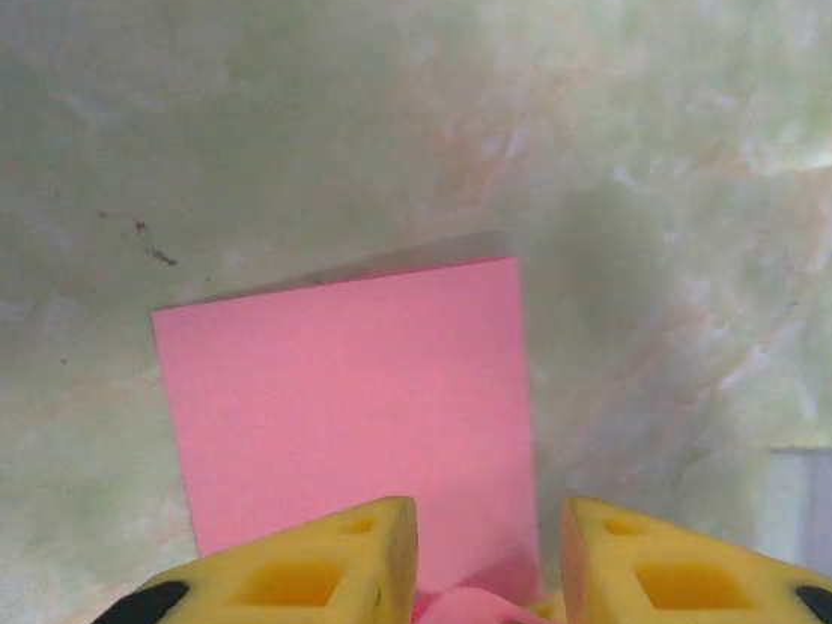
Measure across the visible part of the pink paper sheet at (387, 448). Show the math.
Real size ≈ 10.2 cm
Endpoints: (186, 479), (528, 428)
Size in pixels = √((528 − 186)² + (479 − 428)²) = 346 px
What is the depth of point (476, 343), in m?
0.182
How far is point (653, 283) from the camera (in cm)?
22.8
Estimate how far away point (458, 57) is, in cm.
17.2
